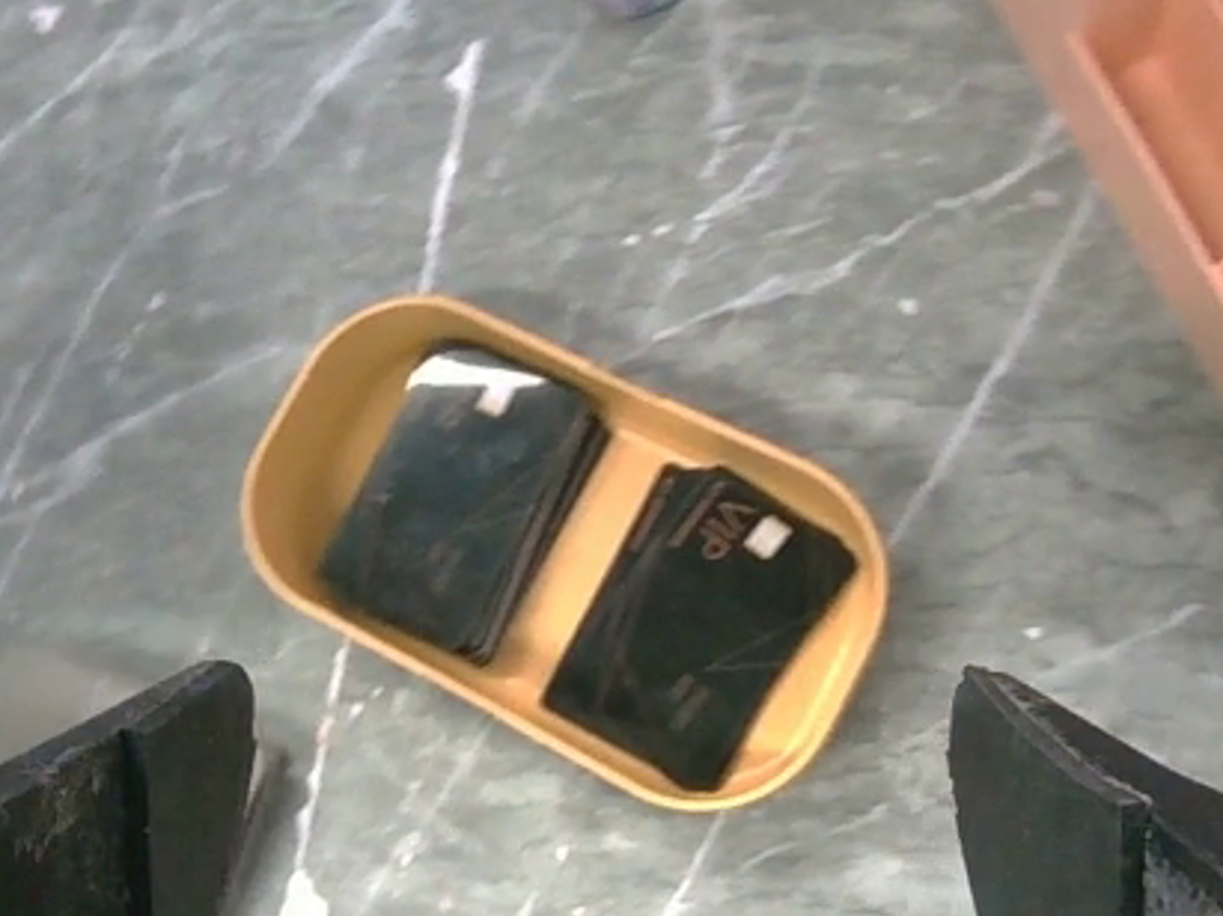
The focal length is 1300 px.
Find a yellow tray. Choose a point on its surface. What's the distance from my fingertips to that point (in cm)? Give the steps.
Where the fingertips would meet: at (598, 709), depth ≈ 14.9 cm
Yellow tray: at (349, 388), depth ≈ 40.5 cm
Ahead = object depth - fingertip depth = 40.5 - 14.9 = 25.6 cm
Right of the fingertips ≈ -8.8 cm
Down from the fingertips ≈ -6.9 cm
Total distance = √(ahead² + right² + down²) = √(25.6² + (-8.8)² + (-6.9)²) = 27.9 cm
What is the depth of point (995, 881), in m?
0.129
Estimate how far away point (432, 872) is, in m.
0.398
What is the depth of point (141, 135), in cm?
47.7
